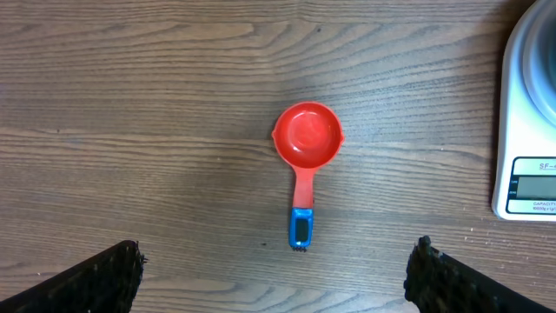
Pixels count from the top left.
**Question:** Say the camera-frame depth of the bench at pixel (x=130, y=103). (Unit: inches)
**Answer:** About 12.4 in

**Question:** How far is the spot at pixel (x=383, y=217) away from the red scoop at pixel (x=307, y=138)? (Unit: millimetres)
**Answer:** About 114 mm

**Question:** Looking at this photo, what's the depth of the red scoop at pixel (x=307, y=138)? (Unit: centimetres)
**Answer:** About 29.2 cm

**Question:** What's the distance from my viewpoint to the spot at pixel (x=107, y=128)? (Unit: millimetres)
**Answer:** About 321 mm

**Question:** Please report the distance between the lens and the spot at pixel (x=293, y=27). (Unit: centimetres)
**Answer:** About 29.1 cm

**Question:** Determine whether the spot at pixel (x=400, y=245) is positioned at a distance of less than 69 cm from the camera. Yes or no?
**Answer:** Yes

